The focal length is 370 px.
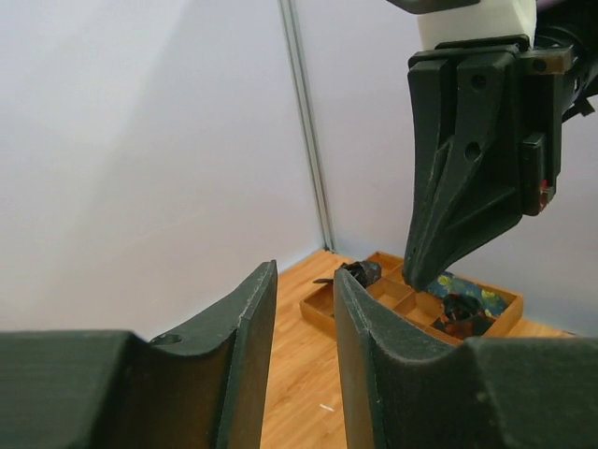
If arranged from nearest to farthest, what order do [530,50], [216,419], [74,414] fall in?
[74,414]
[216,419]
[530,50]

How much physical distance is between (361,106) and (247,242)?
1.450ft

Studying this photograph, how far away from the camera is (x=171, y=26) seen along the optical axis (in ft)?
2.423

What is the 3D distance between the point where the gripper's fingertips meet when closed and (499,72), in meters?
0.127

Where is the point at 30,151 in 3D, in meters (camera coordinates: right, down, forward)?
(-0.480, -0.134, 0.630)

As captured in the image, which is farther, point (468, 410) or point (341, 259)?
point (341, 259)

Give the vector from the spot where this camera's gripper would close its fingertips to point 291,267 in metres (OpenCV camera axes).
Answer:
(-0.035, 0.094, 0.881)

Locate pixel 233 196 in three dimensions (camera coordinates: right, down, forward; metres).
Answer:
(-0.178, -0.077, 0.907)

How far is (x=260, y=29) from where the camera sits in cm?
86.5

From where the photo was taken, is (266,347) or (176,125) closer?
(266,347)

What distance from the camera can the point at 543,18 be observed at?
0.213m

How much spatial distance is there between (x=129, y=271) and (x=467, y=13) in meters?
0.776

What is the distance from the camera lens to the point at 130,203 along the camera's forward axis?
2.471 ft

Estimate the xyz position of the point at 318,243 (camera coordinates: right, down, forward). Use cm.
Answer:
(4.1, 4.8, 112.7)

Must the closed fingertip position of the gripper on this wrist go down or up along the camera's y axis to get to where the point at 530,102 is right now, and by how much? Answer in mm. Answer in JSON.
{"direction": "up", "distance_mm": 83}

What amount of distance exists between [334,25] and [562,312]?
2.513ft

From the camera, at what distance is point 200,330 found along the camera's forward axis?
0.080m

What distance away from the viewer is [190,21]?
0.759m

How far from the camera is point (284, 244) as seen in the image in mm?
1039

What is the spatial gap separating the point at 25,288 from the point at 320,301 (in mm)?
573

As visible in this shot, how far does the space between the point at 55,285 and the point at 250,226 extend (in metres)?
0.444

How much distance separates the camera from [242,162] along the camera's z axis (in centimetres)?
90.6

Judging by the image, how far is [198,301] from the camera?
0.894 m

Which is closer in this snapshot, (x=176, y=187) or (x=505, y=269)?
(x=505, y=269)

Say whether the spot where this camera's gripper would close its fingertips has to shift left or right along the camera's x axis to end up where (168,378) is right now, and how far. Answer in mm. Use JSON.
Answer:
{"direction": "left", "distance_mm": 16}

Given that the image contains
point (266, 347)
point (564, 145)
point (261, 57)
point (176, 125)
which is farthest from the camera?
point (261, 57)

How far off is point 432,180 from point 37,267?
74.0cm
